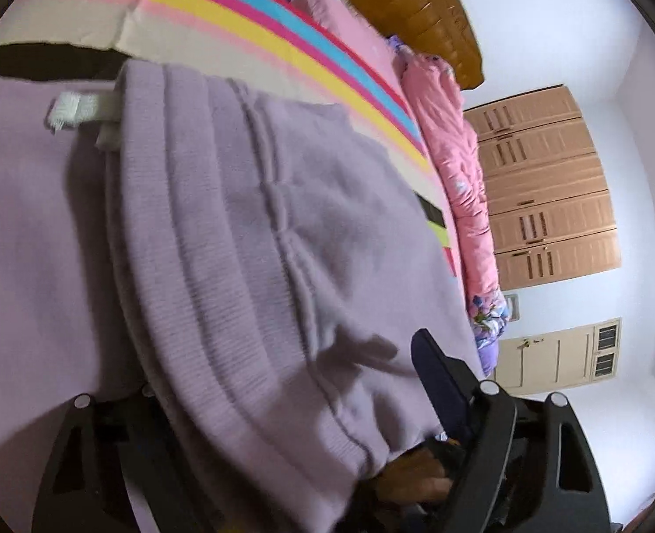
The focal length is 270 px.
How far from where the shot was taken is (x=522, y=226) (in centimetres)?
219.9

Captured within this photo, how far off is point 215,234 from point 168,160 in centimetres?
2.8

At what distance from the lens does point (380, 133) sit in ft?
1.165

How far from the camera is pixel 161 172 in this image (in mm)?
65

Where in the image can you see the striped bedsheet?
(244,33)

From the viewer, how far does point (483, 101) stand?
214.8 cm

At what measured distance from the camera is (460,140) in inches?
42.01

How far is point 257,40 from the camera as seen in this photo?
0.179 m

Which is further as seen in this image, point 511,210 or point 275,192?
point 511,210

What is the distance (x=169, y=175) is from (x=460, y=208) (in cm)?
123.0

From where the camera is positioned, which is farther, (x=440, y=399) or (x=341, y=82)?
(x=341, y=82)

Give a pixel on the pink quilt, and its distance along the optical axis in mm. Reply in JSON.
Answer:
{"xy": [450, 151], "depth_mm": 1029}

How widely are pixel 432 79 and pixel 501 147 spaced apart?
181.4 cm

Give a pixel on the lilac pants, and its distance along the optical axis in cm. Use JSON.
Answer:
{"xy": [244, 239], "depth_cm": 9.2}

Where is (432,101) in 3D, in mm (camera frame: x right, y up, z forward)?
(483, 750, 1005)

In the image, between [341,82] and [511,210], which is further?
[511,210]

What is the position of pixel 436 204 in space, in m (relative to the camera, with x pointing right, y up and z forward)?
(0.232, 0.132, 0.536)

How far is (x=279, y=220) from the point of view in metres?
0.106

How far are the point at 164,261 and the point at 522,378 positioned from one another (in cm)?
409.4

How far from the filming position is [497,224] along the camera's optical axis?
2.360 m
